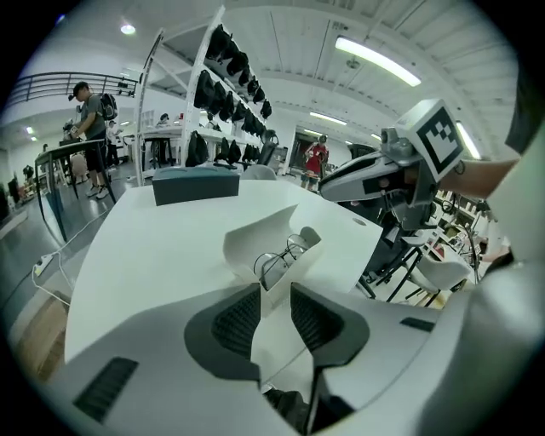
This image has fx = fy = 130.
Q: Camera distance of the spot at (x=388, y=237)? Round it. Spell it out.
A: Ninety-nine centimetres.
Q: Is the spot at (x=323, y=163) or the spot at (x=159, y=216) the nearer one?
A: The spot at (x=159, y=216).
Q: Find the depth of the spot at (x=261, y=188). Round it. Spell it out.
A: Fifty-five centimetres.
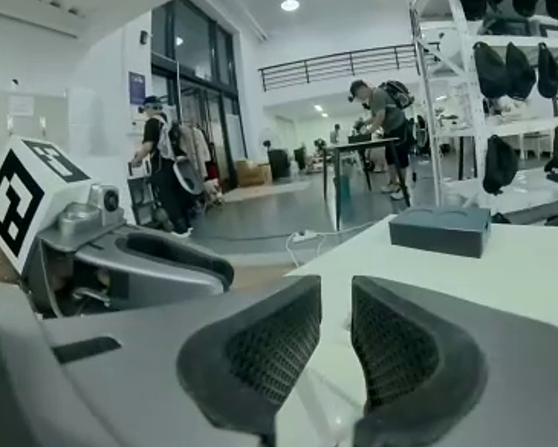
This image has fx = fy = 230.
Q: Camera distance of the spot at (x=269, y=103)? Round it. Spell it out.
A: Five hundred forty-seven centimetres.
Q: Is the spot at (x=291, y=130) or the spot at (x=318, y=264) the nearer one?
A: The spot at (x=318, y=264).
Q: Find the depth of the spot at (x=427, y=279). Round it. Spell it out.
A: Forty-two centimetres.
